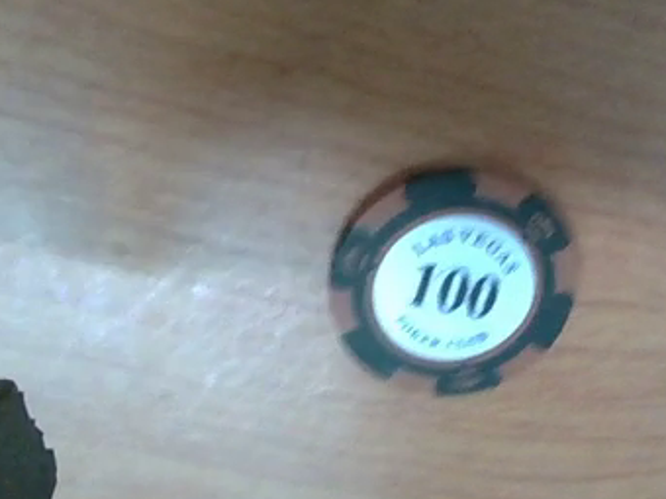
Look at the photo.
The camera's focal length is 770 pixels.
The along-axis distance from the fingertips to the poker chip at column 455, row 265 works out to 3 cm.
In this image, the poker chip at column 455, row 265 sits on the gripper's right.
